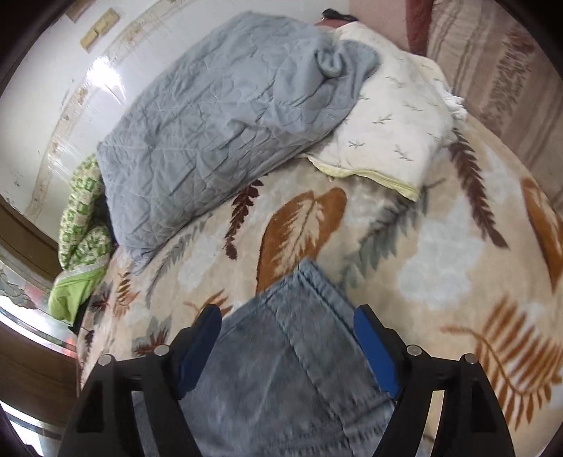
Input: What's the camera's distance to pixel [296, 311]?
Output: 8.8 in.
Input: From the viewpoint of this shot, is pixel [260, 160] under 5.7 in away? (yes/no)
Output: No.
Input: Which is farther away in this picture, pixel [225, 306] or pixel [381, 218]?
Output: Pixel [225, 306].
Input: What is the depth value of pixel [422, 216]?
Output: 8.3 in.
